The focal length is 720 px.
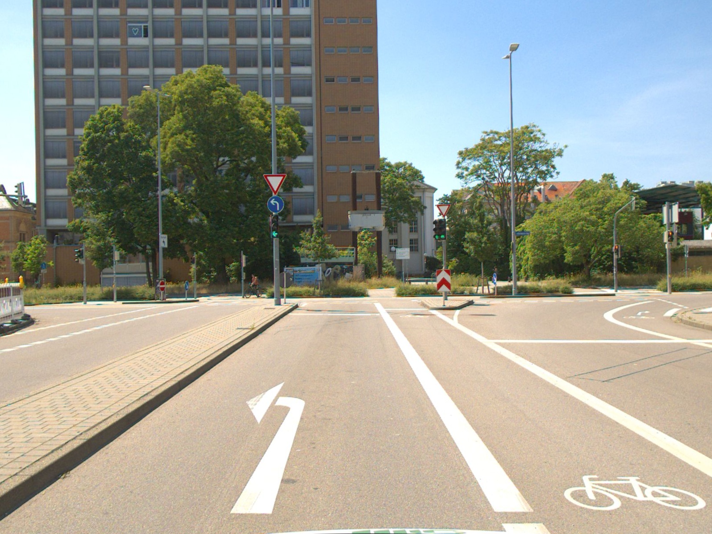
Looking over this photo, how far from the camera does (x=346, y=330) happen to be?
17516 millimetres

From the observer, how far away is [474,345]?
14.3 m

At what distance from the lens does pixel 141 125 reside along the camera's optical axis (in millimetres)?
71381

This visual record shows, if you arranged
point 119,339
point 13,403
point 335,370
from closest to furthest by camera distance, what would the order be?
point 13,403
point 335,370
point 119,339

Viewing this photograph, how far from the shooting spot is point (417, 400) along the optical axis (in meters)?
8.41

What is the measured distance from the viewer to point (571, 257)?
54.8 meters

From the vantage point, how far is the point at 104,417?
679 centimetres

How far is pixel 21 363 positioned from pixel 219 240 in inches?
2021

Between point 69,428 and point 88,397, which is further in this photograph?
point 88,397

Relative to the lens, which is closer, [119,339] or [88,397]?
[88,397]

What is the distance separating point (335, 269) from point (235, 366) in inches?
2101

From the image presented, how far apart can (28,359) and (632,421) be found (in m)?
10.2

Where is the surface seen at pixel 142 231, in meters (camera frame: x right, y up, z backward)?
(-17.91, 2.83, -60.69)

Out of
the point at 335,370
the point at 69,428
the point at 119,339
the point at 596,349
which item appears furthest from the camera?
the point at 119,339

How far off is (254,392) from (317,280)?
54.8m

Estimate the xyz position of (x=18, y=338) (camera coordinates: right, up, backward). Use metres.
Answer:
(-8.15, -1.65, -17.53)

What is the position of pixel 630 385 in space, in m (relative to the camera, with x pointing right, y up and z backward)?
(3.63, -1.49, -9.43)

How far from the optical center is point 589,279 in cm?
5822

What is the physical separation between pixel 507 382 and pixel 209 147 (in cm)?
5797

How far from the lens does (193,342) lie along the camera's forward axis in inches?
527

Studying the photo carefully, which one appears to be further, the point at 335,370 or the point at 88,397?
the point at 335,370

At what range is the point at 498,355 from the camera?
495 inches

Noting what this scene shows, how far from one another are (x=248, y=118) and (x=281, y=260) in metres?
13.6
